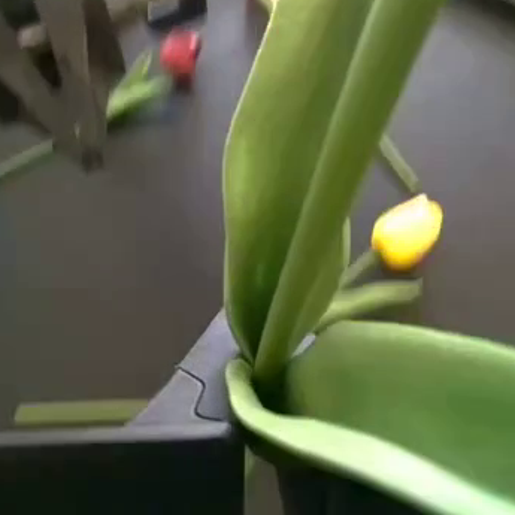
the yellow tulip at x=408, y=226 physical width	53 millimeters
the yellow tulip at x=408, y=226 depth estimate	326 millimeters
